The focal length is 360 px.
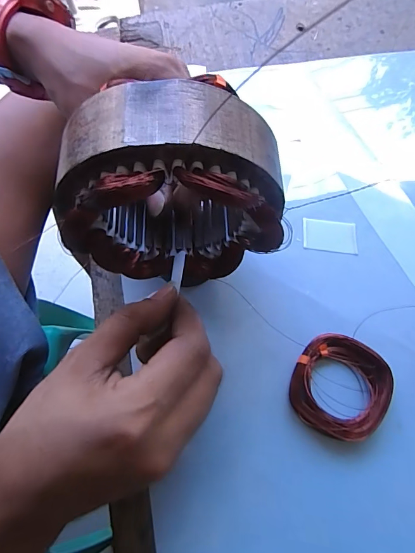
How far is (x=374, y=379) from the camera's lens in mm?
233

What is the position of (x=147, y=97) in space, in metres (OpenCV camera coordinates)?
(-0.026, -0.078, 0.157)

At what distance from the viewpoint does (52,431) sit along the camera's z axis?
16.9 cm

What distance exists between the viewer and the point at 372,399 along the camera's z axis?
22.9cm

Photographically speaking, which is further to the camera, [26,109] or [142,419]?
[26,109]

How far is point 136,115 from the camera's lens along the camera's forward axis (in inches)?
6.05

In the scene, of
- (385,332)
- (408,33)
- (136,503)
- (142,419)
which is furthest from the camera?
(408,33)

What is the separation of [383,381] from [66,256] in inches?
37.29

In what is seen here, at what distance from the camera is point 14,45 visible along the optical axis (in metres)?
0.233

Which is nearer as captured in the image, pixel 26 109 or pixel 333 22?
pixel 333 22

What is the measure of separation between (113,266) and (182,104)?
0.348 feet

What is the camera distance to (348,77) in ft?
1.169

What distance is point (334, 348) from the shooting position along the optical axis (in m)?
0.246

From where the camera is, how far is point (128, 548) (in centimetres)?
21.7

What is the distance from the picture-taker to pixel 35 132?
1.487 ft

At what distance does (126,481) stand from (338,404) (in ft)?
0.458

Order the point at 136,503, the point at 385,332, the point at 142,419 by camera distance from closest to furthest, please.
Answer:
the point at 142,419, the point at 136,503, the point at 385,332

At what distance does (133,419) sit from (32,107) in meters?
0.436

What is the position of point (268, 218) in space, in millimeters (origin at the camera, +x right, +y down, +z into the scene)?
(34, -31, 192)

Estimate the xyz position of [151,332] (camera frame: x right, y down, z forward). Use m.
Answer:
(-0.032, 0.032, 0.210)

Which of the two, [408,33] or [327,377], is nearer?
[327,377]

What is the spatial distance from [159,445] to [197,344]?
48mm

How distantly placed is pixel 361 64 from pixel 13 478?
0.442m
